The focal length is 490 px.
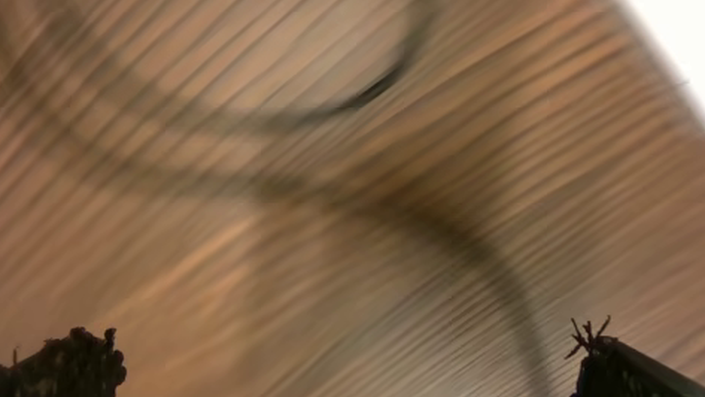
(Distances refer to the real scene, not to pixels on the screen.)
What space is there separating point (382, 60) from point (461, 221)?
80 mm

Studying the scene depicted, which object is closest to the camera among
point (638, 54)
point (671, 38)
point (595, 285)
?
point (671, 38)

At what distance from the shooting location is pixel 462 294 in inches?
8.92

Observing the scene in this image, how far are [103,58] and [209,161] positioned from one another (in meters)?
0.065

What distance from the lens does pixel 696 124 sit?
0.677ft

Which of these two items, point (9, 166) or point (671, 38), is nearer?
point (671, 38)

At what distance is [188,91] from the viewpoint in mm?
214

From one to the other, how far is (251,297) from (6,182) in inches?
5.00

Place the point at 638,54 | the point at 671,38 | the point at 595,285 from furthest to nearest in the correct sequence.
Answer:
the point at 595,285, the point at 638,54, the point at 671,38

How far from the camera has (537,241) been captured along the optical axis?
0.721ft

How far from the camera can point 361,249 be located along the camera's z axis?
0.737 ft

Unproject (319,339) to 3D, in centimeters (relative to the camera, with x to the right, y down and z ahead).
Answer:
(-1.6, 6.7, 23.4)

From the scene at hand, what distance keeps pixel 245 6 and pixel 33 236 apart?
5.84 inches

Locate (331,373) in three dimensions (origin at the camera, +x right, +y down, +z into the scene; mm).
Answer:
(-10, 85, 237)

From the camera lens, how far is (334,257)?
226 mm

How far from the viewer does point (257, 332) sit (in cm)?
23.5

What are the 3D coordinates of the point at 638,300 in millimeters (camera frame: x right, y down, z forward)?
(132, 47, 223)

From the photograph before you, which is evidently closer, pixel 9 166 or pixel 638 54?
pixel 638 54

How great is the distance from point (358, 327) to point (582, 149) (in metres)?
0.130

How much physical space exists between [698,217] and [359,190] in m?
0.151

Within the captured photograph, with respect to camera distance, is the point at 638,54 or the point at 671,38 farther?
the point at 638,54

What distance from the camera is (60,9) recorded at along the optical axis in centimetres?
21.0

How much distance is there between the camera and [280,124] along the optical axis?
8.48 inches
